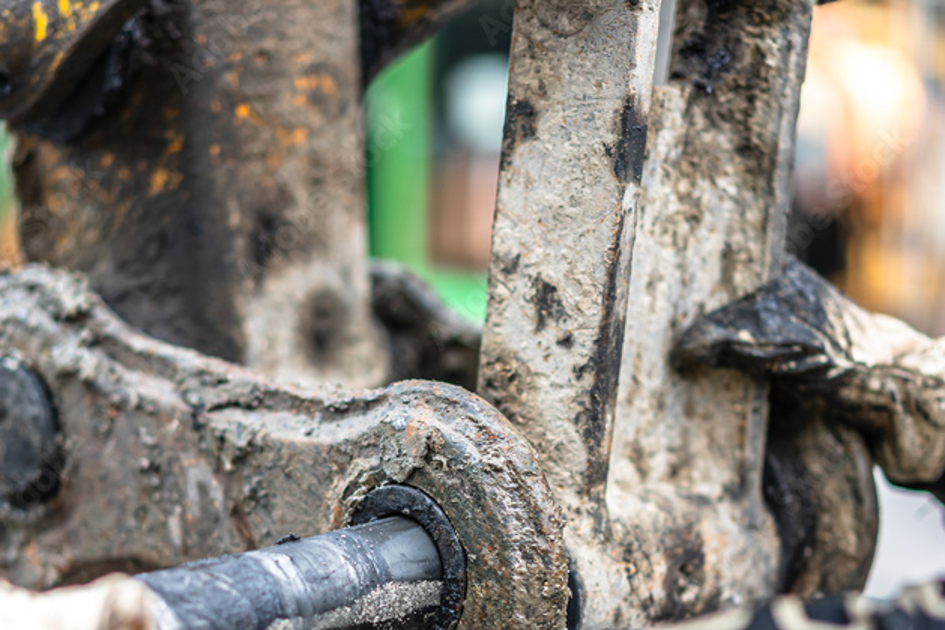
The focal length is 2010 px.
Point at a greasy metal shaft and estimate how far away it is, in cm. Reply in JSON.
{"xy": [296, 596], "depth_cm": 81.3}
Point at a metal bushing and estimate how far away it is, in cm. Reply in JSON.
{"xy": [11, 438], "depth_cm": 105.5}
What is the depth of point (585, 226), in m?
0.915
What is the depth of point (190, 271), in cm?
112.1
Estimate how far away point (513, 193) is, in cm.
93.5
